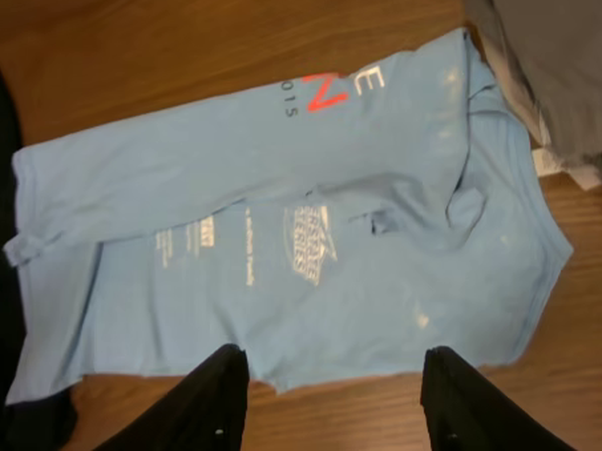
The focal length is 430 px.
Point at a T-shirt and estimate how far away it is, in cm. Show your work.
Position in the image: (374, 250)
Opposite edges: (261, 88), (296, 385)
Size in the image = sqrt((296 - 261)**2 + (385 - 88)**2) = 299 px
True size ~ 34.8 cm
Depth = focal length * true size / size in the image = 430 * 34.8 / 299 = 50.0 cm
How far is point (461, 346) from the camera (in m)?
0.428
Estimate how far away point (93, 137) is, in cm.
59.7
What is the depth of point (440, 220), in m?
0.445
